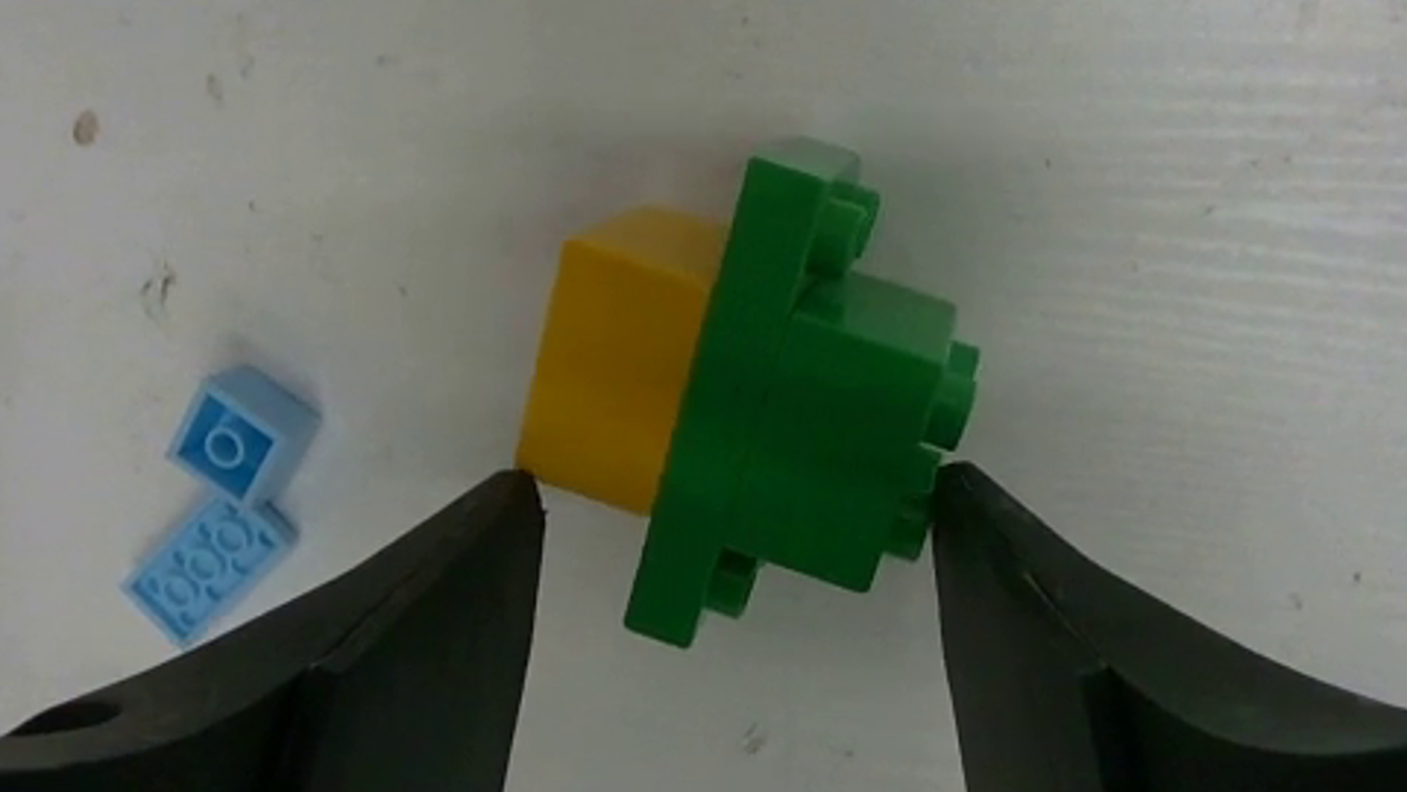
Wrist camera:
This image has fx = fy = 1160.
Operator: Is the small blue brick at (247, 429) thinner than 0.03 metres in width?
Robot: Yes
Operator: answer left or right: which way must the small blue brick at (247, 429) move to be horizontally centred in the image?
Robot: Right
